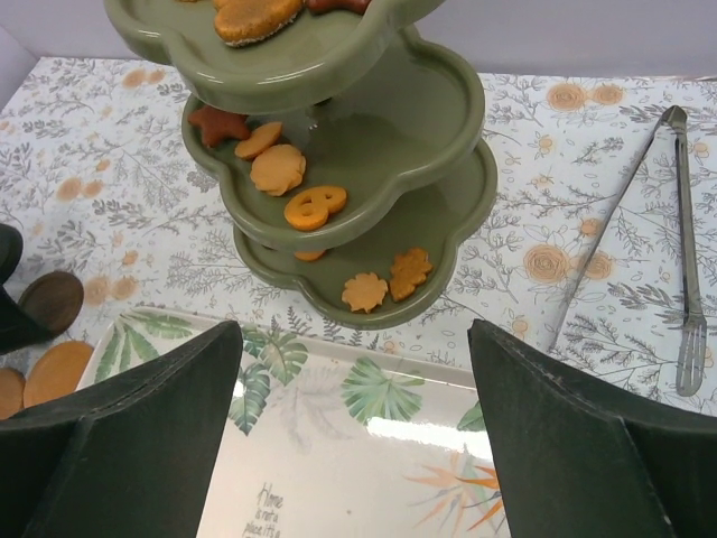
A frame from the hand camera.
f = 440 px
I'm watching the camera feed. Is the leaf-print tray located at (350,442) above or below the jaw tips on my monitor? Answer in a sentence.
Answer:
In the frame, the leaf-print tray located at (350,442) is below the jaw tips.
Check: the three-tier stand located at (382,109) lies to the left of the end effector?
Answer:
Nope
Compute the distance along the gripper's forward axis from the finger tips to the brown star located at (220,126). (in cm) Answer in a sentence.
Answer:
In the gripper's forward direction, the gap from the tips to the brown star located at (220,126) measures 23.0 cm.
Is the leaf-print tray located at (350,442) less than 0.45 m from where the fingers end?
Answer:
Yep
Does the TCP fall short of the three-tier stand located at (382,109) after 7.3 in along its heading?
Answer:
Yep
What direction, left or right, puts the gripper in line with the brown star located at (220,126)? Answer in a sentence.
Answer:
Horizontally, the brown star located at (220,126) is offset from the gripper to the left.
